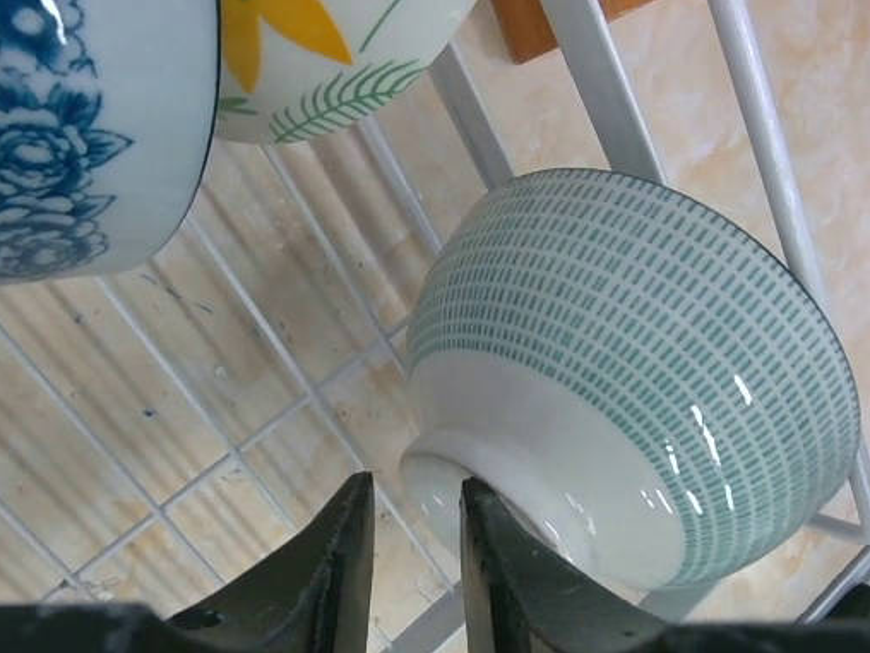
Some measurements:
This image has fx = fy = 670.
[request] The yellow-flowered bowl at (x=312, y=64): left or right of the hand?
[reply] Left.
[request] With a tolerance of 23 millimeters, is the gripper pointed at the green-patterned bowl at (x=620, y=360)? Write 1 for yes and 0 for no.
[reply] 0
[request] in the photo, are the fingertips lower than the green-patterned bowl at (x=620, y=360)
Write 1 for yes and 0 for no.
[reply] 1.
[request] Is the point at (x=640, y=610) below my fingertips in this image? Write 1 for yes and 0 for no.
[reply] 1.
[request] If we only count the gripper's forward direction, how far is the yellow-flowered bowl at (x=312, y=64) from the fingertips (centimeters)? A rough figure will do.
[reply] 4 centimeters.
